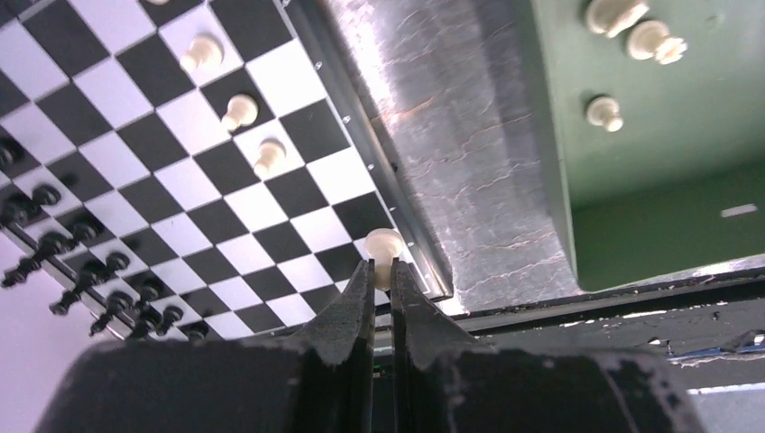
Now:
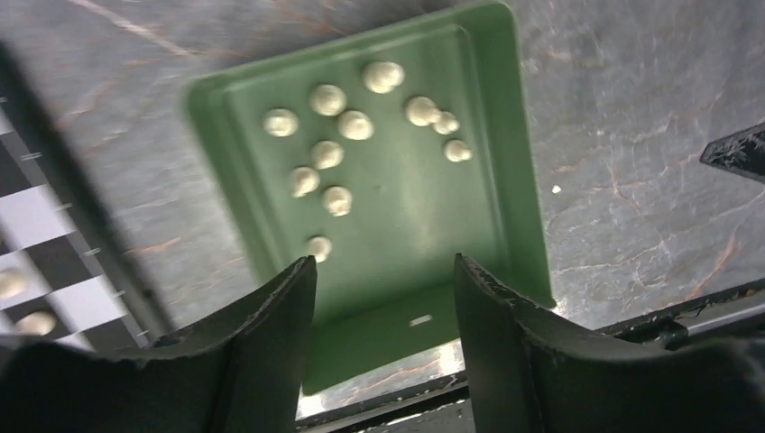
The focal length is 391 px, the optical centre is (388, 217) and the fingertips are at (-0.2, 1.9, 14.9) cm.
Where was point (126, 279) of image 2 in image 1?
[374, 150]
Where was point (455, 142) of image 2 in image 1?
out of view
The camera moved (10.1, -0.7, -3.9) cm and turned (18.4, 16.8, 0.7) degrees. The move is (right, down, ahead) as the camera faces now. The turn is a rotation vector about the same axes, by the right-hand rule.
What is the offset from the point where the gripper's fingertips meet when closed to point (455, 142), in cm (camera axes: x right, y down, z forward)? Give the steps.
Match in image 1: out of view, so can't triangulate
Estimated depth: about 28.3 cm
Right of the camera = (x - centre x) * depth / focal length = (455 - 388) * 28.3 / 391 = 4.8 cm
Down from the camera = (y - centre y) * depth / focal length = (142 - 217) * 28.3 / 391 = -5.4 cm
Offset = (right, down, depth) - fingertips = (4.8, -5.4, 28.3) - (-0.2, 1.9, 14.9) = (5.0, -7.3, 13.4) cm
If I closed now, would that point be between the fingertips? no
